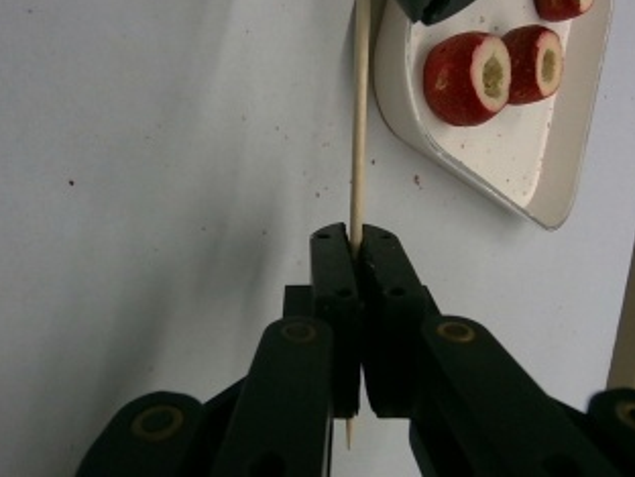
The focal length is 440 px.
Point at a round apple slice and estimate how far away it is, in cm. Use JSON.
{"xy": [467, 64], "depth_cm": 14.0}
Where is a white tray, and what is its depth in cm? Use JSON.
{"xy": [515, 155], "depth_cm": 20.8}
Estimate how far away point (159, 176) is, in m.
0.099
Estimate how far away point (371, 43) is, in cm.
13.7
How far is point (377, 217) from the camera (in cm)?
15.1
